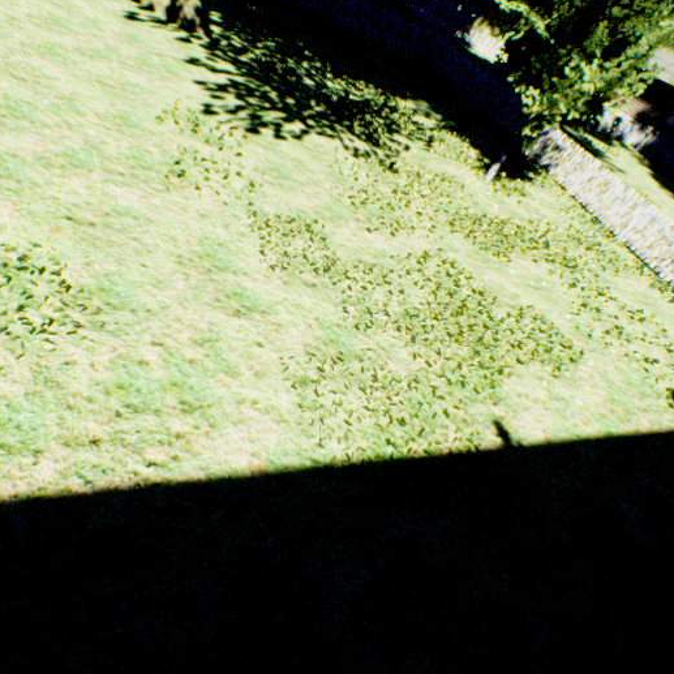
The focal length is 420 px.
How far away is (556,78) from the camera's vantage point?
9.66 m

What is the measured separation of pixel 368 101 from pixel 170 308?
1224 centimetres

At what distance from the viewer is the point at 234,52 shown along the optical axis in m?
10.9

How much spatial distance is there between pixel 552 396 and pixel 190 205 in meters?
5.97

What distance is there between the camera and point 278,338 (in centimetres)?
489

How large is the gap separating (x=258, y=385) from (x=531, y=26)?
34.2ft

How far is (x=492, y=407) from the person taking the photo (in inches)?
223

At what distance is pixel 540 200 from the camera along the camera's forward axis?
1290 cm

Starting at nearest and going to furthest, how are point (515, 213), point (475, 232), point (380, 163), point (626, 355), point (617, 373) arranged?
point (617, 373) < point (626, 355) < point (475, 232) < point (380, 163) < point (515, 213)

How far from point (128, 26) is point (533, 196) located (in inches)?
471

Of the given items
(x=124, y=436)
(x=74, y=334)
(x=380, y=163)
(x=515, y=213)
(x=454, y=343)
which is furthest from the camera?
(x=515, y=213)

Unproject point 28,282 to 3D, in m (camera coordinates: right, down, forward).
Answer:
(-3.06, -0.54, 3.99)

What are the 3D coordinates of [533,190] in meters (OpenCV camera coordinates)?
(6.29, -4.69, 13.29)

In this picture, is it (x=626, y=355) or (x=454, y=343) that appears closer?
(x=454, y=343)

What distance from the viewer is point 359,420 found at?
4.58m

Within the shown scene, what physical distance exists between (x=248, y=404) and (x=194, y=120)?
6076mm

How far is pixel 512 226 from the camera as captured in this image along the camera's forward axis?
1035 centimetres

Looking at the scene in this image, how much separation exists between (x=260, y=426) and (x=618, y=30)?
1153cm

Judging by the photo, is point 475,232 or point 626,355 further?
point 475,232

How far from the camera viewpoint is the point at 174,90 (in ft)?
26.0

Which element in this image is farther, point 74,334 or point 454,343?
point 454,343

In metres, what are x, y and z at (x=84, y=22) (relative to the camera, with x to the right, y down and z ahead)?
(-5.42, -6.73, 8.31)

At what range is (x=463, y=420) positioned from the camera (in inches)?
208
